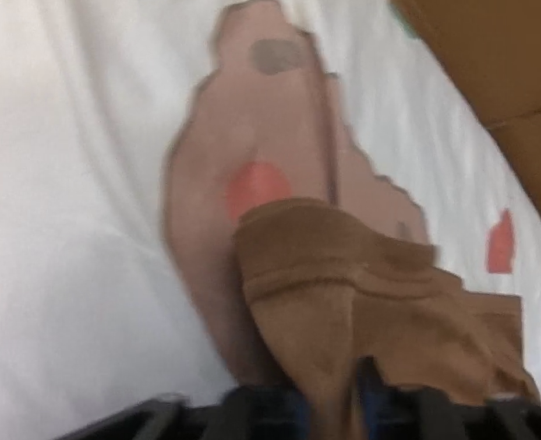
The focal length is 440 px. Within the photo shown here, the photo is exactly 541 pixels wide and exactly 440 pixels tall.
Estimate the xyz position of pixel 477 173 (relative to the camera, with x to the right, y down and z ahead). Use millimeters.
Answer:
(174, -43, 330)

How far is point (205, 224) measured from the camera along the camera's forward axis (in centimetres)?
15.3

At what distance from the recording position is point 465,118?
1.109ft

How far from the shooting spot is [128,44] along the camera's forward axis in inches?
5.68

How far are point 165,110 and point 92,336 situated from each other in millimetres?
82

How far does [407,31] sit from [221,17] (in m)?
0.18

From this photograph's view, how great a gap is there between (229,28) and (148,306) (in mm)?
123

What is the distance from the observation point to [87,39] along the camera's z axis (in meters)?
0.13

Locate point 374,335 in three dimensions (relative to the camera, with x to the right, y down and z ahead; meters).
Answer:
(0.043, 0.049, 0.170)

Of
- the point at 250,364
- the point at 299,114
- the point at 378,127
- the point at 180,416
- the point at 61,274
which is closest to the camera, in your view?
the point at 180,416

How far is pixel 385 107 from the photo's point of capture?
0.822ft

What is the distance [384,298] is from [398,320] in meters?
0.01

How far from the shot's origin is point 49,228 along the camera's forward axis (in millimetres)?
117

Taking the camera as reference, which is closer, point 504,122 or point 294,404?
point 294,404

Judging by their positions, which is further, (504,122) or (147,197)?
(504,122)

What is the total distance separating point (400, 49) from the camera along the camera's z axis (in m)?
0.28

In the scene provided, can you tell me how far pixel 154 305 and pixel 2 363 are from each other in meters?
0.05

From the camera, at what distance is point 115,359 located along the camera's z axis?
0.12m

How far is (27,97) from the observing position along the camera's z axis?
11.7 centimetres

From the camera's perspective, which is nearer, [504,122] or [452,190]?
[452,190]

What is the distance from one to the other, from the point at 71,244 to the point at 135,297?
0.088 feet

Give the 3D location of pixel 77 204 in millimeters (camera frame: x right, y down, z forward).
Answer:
(-60, -6, 124)

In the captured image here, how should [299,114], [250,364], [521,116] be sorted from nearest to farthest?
[250,364]
[299,114]
[521,116]
